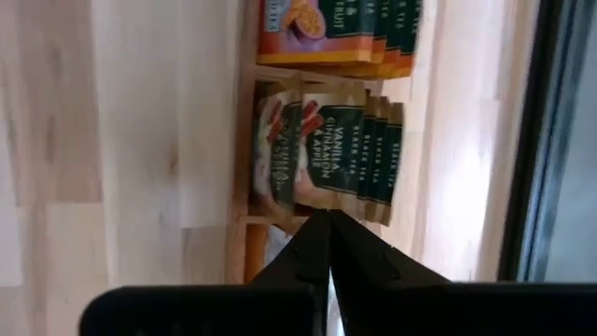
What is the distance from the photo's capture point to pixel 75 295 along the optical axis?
187mm

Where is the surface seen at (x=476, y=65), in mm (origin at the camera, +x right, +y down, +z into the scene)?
(137, -82, 238)

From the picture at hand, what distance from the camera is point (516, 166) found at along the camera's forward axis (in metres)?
0.261

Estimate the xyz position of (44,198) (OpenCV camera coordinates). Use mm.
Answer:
(-149, 17, 174)

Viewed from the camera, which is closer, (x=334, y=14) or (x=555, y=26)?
(x=334, y=14)

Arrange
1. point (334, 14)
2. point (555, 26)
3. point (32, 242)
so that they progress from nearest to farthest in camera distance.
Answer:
point (334, 14) → point (32, 242) → point (555, 26)

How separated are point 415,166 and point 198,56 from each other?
0.570 feet

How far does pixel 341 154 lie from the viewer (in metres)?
0.147

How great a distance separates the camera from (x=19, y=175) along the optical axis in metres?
0.169

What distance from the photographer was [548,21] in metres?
0.241

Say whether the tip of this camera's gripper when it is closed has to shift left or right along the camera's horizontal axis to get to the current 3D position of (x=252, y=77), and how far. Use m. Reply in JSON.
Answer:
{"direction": "left", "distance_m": 0.035}

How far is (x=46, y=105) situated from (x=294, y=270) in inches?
7.24

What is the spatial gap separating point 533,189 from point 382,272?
0.852 ft

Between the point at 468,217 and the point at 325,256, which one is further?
the point at 468,217

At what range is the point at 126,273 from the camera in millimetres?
194

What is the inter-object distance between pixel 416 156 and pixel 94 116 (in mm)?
219

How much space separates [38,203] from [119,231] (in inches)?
1.80

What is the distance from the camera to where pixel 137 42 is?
0.175 m

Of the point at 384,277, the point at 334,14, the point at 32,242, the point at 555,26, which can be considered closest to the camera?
the point at 384,277

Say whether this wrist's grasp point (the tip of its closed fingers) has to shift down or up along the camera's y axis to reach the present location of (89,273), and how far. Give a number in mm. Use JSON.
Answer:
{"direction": "down", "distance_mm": 46}

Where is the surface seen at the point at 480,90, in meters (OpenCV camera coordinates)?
(0.143, -0.064, 0.242)

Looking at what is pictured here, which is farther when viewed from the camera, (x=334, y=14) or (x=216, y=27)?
(x=216, y=27)

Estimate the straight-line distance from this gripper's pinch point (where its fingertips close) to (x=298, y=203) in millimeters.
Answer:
49

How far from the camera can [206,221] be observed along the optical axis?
20.3 cm

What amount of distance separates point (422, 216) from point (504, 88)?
0.410 ft

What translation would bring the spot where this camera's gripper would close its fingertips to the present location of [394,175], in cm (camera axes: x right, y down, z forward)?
(3.7, -1.6, 4.9)

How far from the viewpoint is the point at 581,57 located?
291 millimetres
